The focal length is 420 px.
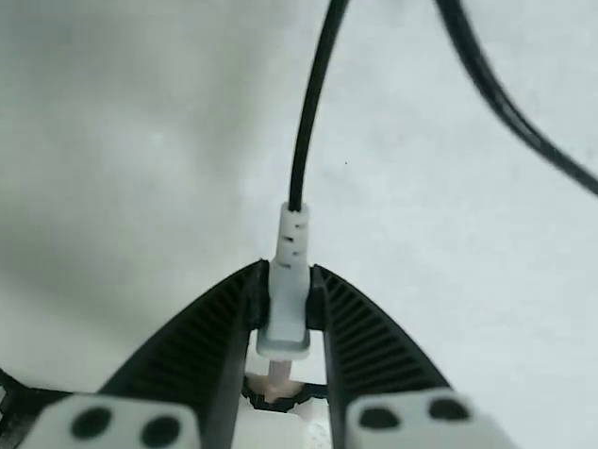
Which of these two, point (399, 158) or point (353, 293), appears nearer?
point (353, 293)

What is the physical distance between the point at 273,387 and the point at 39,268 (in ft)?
0.455

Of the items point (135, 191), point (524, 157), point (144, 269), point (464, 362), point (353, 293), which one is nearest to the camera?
point (353, 293)

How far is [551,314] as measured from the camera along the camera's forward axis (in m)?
0.191

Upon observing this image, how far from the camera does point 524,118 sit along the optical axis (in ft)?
0.431

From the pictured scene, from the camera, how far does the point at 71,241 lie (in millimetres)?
183

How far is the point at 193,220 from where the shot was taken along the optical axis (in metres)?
0.170

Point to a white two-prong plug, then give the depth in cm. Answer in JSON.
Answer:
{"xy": [285, 306], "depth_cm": 12.5}

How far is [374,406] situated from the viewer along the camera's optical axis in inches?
3.02

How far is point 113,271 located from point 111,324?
0.137 feet

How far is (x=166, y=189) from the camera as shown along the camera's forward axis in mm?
160

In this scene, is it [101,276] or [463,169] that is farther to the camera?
[101,276]

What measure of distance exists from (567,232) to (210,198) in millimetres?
136

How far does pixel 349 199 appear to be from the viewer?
0.157 meters

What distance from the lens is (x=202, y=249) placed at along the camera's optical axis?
0.181 meters

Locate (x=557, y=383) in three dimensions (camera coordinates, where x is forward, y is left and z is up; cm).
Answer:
(22.6, -13.9, -8.5)

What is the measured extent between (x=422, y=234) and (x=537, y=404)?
152 mm

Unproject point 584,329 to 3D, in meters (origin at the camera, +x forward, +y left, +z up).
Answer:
(0.196, -0.132, -0.049)
